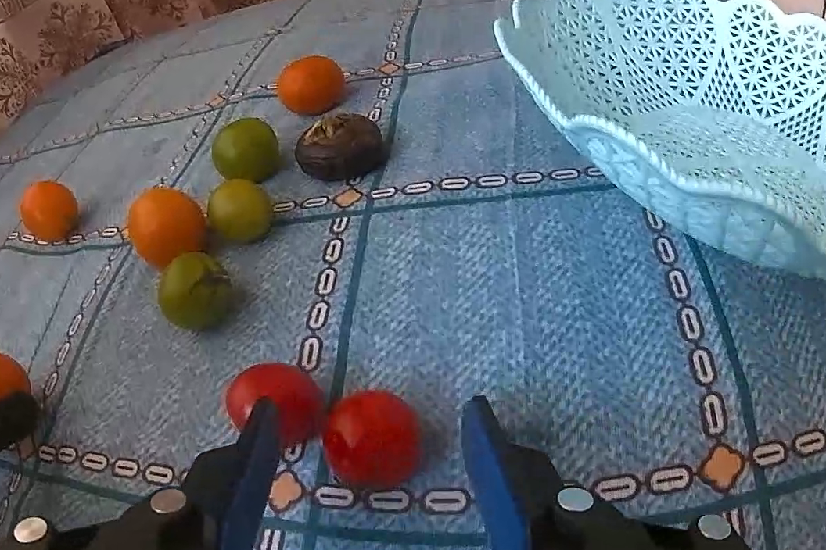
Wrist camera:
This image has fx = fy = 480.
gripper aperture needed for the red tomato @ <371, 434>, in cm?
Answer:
2.6 centimetres
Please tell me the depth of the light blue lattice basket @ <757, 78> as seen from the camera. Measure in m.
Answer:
0.175 metres
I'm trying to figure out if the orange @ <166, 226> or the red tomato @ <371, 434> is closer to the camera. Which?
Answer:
the red tomato
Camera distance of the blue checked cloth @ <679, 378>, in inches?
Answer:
4.7 inches
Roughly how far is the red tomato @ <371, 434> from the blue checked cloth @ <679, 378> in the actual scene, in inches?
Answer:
3.6 inches
